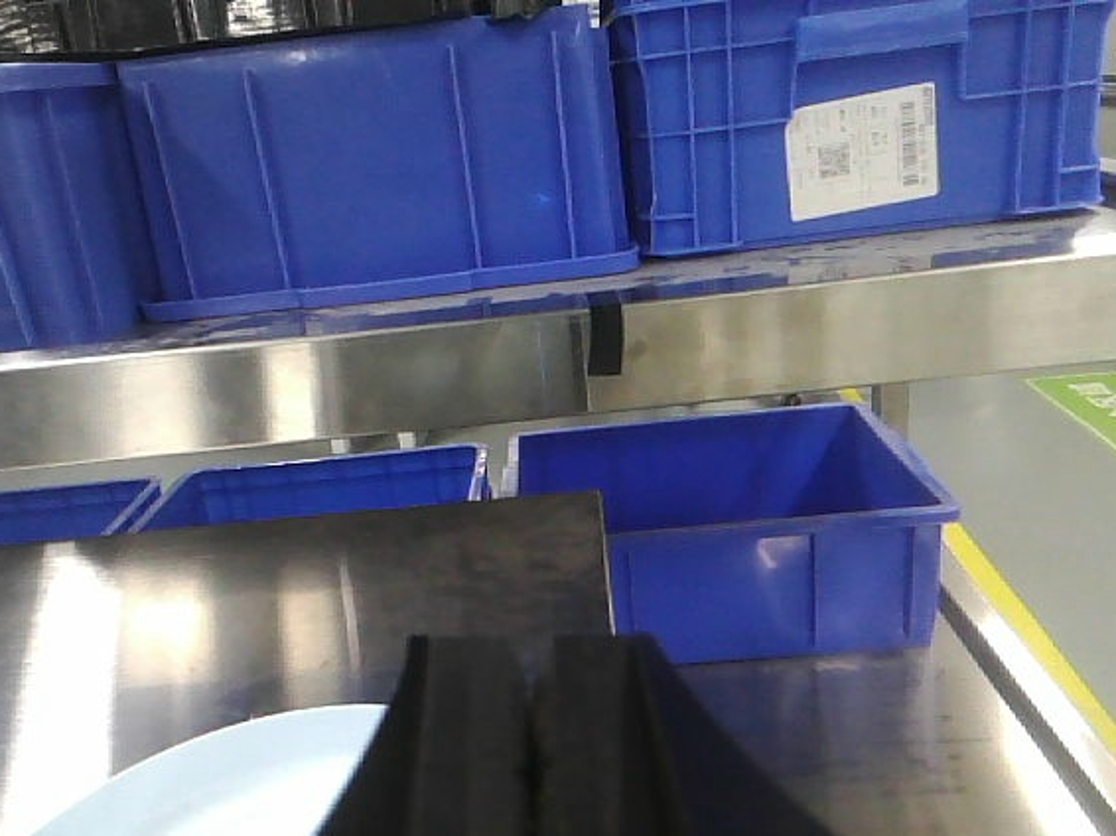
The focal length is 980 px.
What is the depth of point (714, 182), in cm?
65.9
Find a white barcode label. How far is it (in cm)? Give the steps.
Position in the image: (864, 148)
Edges: (787, 166), (937, 138)
Apparent size = sqrt((937 - 787)^2 + (166 - 138)^2) = 153 px
Actual size ≈ 9.8 cm
Depth = focal length * actual size / apparent size = 980 * 9.8 / 153 = 62.8 cm
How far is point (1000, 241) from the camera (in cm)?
58.7
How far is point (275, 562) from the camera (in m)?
0.49
